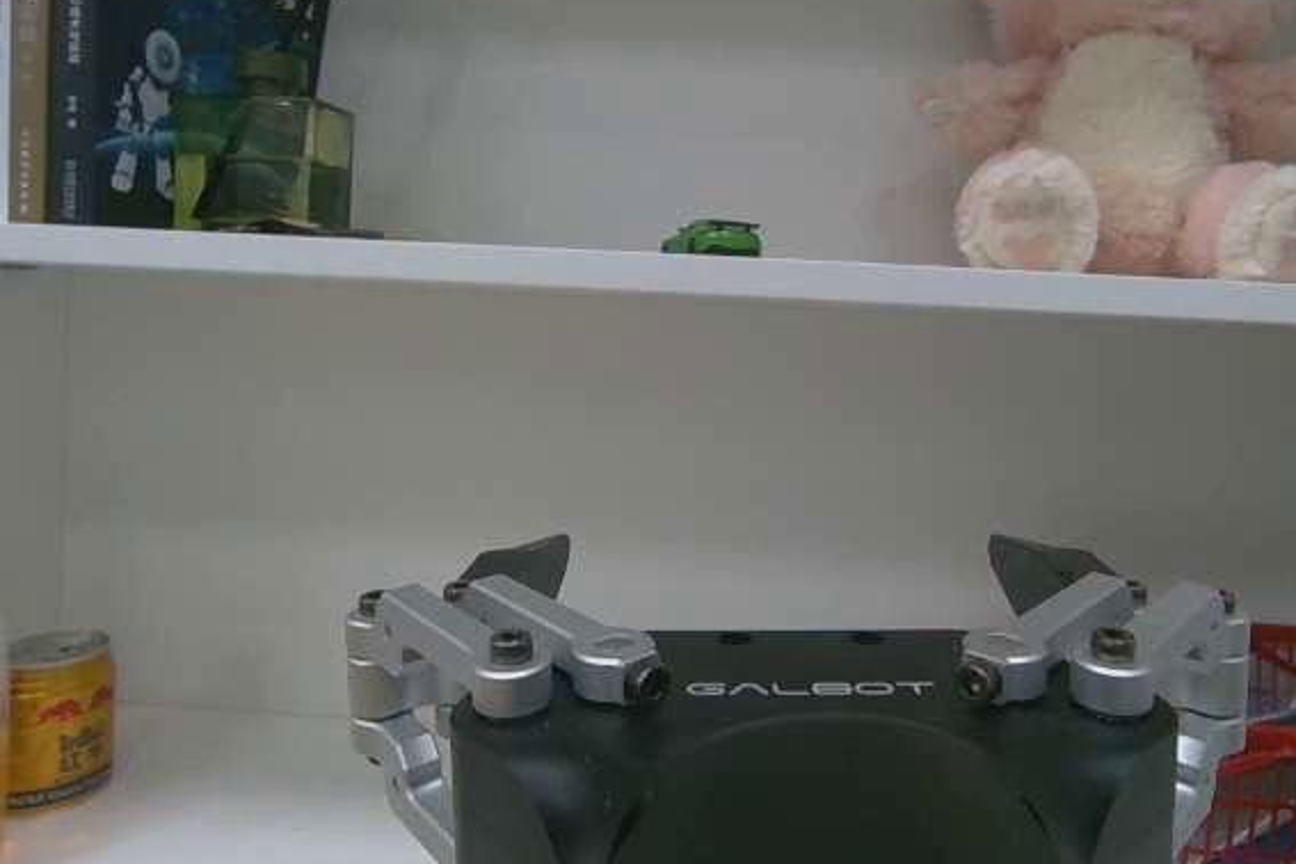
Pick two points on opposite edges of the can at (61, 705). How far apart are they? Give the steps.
Actual span ≈ 9.9 cm
Opposite edges: (59, 802), (64, 631)
Apparent span = √((64 - 59)² + (802 - 631)²) = 171 px
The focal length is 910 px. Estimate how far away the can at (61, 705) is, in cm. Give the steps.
Depth = focal length × actual span / apparent span = 910 × 9.9 / 171 = 52.7 cm
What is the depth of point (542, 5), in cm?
64.5
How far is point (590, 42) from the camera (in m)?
0.644
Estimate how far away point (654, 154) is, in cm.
64.6
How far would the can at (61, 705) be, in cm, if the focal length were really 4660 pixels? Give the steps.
Depth = focal length × actual span / apparent span = 4660 × 9.9 / 171 = 269.8 cm
